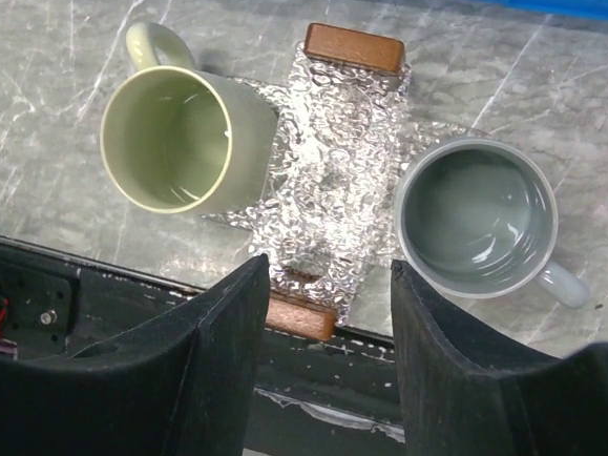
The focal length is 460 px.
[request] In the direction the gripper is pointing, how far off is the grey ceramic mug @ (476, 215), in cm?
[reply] That'd be 13.5 cm.
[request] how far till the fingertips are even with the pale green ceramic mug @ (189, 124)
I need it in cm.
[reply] Close to 20.4 cm.
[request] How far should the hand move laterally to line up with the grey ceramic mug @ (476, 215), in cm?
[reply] Roughly 10.3 cm to the right.
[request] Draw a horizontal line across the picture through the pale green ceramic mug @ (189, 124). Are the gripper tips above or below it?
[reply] In the picture, the gripper tips are below the pale green ceramic mug @ (189, 124).
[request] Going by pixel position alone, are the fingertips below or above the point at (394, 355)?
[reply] The fingertips appear above the point at (394, 355) in the camera image.
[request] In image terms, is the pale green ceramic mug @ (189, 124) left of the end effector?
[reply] yes
